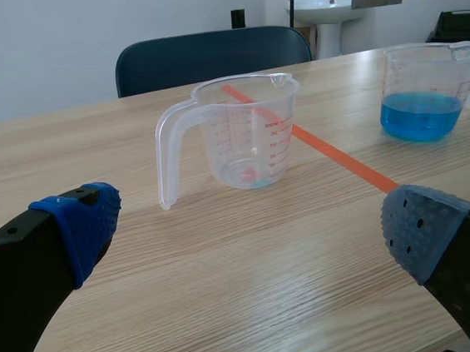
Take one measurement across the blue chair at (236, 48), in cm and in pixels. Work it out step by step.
Actual span ≈ 41.6 cm
Endpoints: (115, 72), (303, 36)
Span in the image = √((303 − 115)² + (72 − 36)²) = 191 px
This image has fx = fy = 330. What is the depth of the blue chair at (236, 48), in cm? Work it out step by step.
Depth = focal length × actual span ÷ span in the image = 330 × 41.6 ÷ 191 = 71.9 cm
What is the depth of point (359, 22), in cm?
216.3
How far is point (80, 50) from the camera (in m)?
1.409
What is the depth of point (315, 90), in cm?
54.3
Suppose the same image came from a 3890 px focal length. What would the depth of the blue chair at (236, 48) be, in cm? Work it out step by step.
Depth = focal length × actual span ÷ span in the image = 3890 × 41.6 ÷ 191 = 847.2 cm
